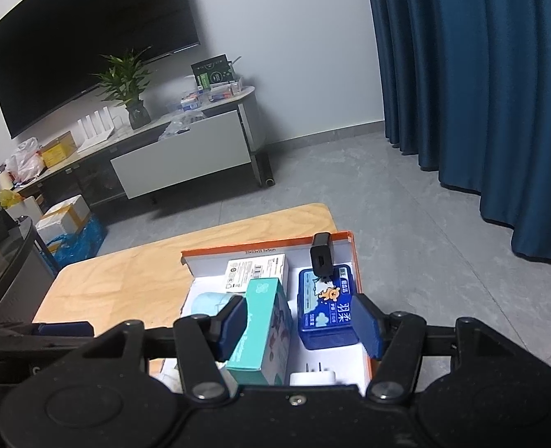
* **point column 337, row 25 vs point column 444, row 151 farther:** point column 337, row 25
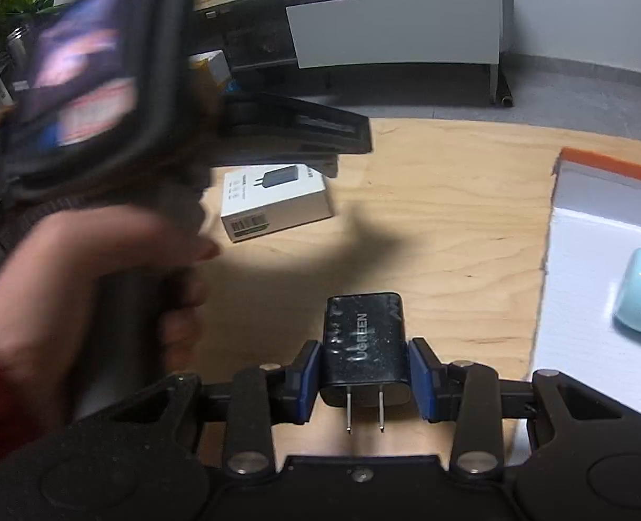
* **point column 131, row 382 vs point column 178, row 428 farther:** point column 131, row 382
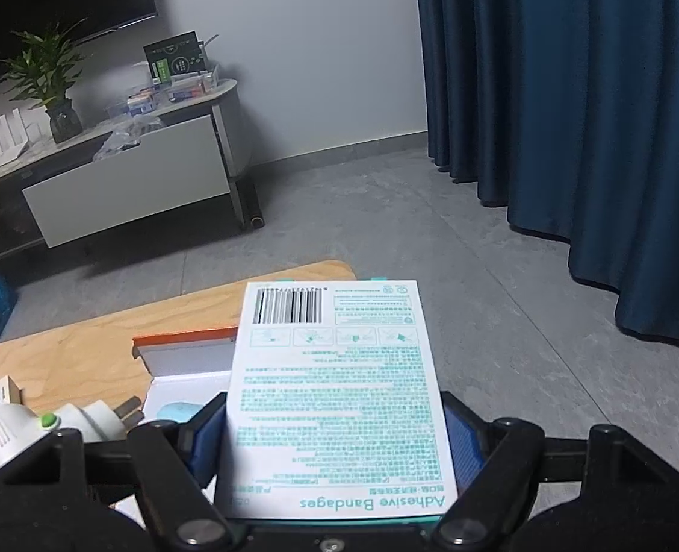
* **point column 337, row 508 vs point column 160, row 117 farther:** point column 160, row 117
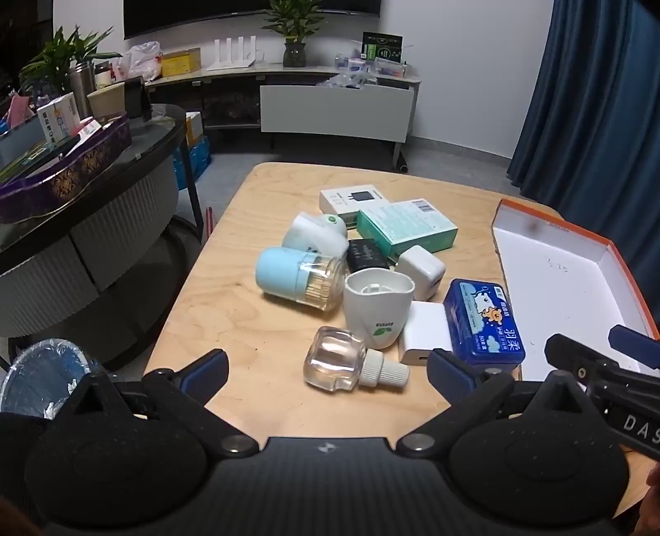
* **point column 533, row 75 vs point column 86, row 397 farther:** point column 533, row 75
